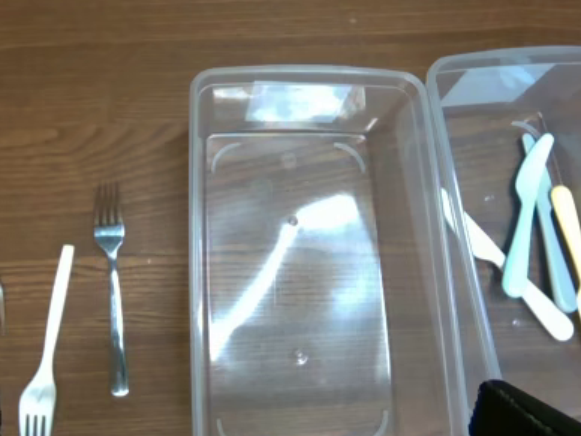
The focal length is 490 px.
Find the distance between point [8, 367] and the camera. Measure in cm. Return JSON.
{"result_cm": 37.4}
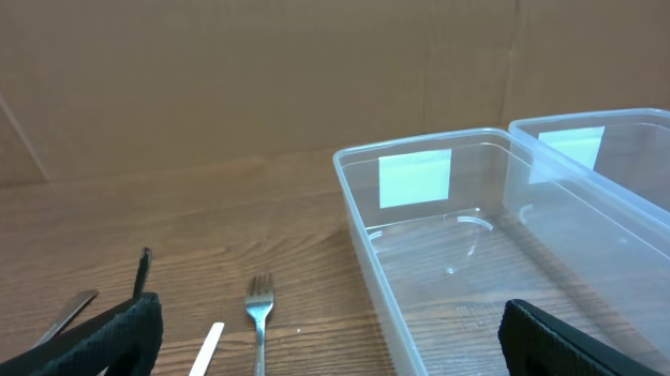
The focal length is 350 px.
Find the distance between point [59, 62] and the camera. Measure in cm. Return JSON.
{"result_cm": 50.9}
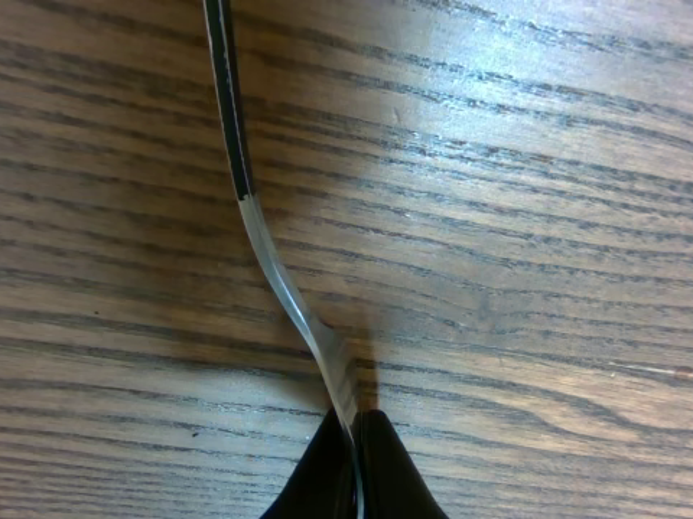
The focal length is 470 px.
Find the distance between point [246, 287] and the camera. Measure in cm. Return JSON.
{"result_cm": 8.7}
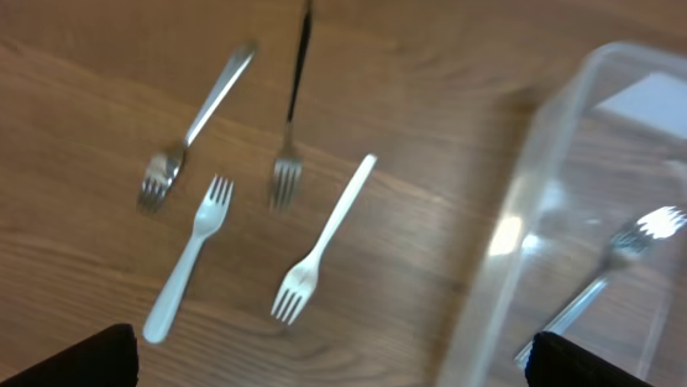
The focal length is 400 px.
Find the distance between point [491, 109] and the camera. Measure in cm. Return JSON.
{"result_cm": 37.1}
